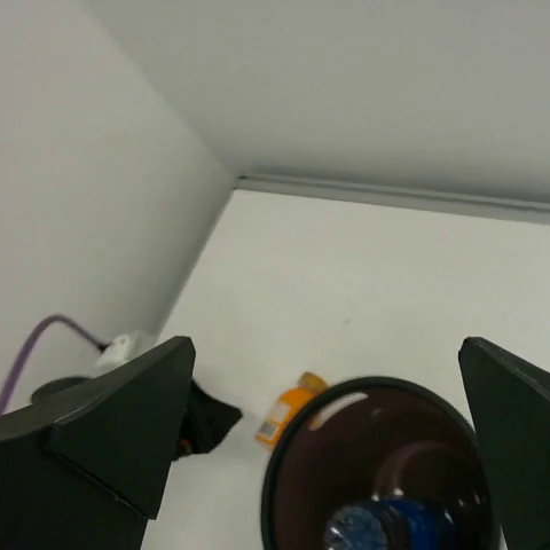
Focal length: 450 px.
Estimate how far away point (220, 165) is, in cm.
102.0
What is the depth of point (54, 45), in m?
0.696
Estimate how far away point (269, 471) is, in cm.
38.4
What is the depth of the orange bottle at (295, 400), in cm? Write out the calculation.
Actual size ~ 11.9 cm
Edge pixels: (259, 441), (318, 376)
Size in pixels = sqrt((318 - 259)**2 + (441 - 376)**2) = 88 px
Depth = focal length * actual size / size in pixels = 450 * 11.9 / 88 = 60.9 cm
